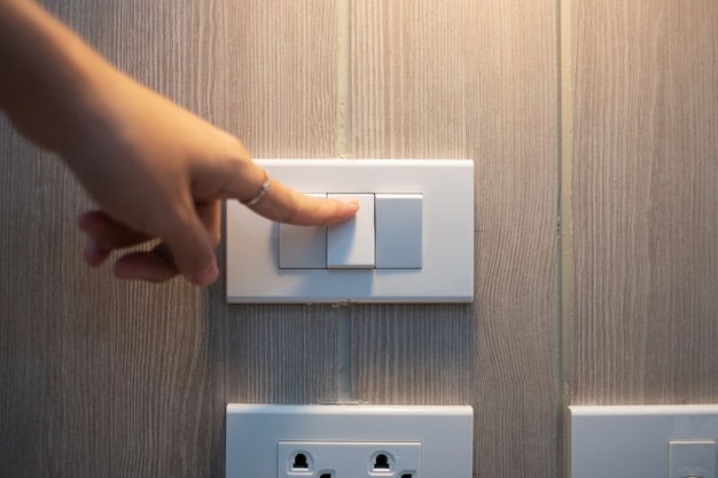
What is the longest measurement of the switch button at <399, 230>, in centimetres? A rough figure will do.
4 centimeters
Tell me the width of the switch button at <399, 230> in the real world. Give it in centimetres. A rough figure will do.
2 centimeters
